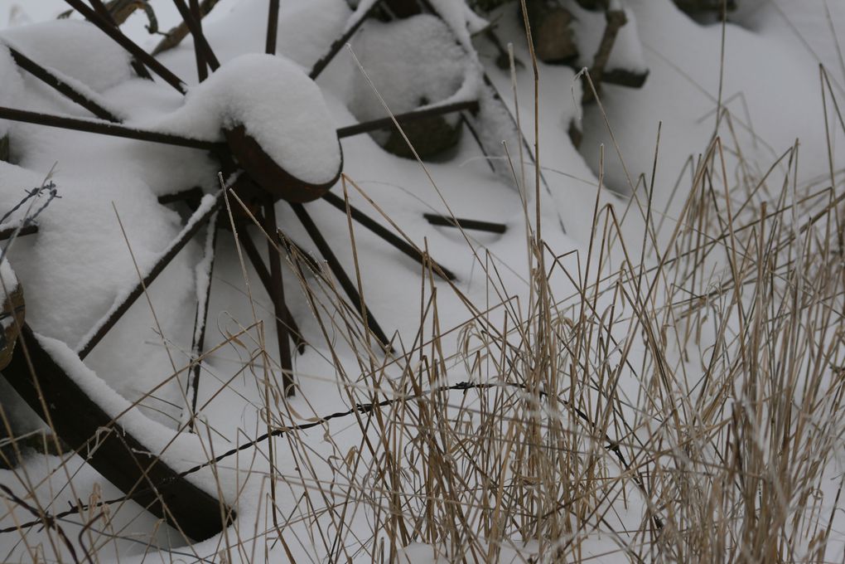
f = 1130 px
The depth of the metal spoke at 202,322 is 71.3 inches.
